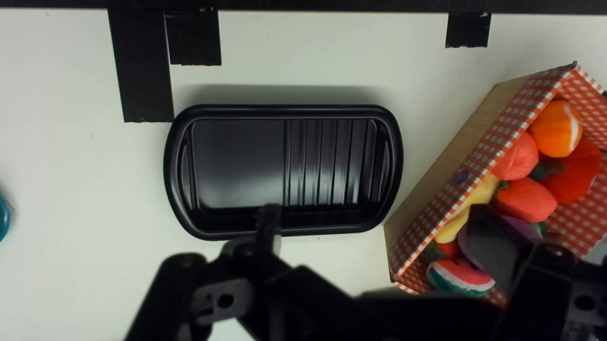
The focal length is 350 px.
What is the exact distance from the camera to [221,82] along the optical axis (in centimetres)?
36.3

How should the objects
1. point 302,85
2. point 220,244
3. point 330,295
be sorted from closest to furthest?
point 330,295
point 302,85
point 220,244

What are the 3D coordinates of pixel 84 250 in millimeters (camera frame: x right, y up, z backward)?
(-258, -93, -407)

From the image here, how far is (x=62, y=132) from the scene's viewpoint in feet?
1.168

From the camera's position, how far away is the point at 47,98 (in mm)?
343

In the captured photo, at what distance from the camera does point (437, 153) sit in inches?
16.99

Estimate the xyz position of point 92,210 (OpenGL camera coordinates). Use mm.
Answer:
(-239, -44, -391)

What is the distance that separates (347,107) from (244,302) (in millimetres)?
286

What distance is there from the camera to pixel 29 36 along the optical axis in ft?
1.055

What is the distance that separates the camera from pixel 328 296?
0.087m

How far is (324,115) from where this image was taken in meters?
0.370

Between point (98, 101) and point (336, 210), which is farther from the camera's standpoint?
point (336, 210)

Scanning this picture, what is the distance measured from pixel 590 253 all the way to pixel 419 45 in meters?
0.338

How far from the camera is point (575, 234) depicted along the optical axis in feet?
1.337

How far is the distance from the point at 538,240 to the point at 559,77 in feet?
0.586

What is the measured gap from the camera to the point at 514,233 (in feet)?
0.415

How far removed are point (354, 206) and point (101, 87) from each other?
1.006 feet

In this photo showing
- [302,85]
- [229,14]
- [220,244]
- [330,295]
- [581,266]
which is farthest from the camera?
[220,244]

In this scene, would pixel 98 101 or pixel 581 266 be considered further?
pixel 98 101

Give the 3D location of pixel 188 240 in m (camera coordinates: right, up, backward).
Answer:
(-0.142, -0.085, -0.423)

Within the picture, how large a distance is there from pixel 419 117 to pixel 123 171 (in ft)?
1.120

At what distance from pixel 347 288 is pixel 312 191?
0.533ft

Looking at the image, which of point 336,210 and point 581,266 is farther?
point 336,210
